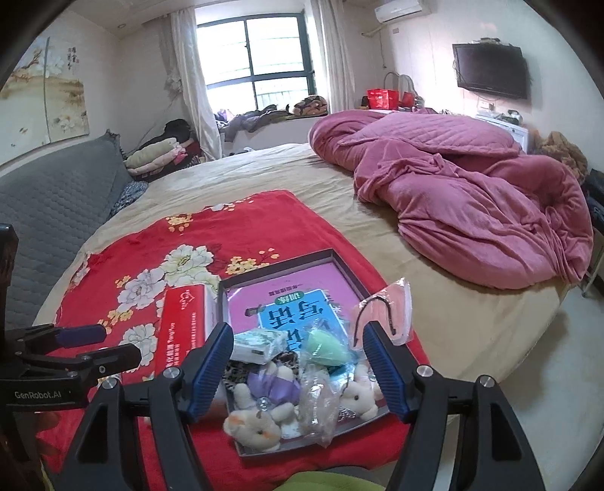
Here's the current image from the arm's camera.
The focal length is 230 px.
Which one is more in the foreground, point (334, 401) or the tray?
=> point (334, 401)
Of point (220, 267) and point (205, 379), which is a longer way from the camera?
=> point (220, 267)
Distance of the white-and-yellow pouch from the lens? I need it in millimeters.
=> No white-and-yellow pouch in view, so I can't say.
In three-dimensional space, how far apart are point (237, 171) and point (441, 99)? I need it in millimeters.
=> 2297 millimetres
